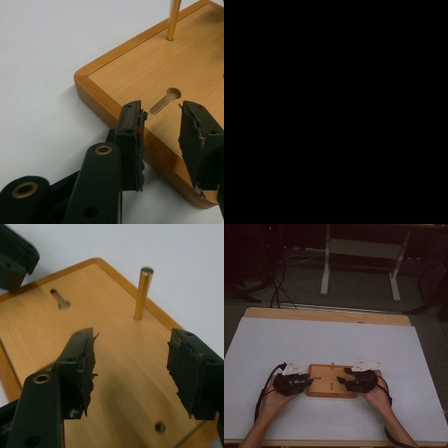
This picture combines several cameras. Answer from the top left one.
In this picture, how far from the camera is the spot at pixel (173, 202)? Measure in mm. 115
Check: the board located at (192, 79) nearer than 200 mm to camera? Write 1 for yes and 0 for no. 1
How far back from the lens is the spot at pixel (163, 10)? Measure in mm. 222
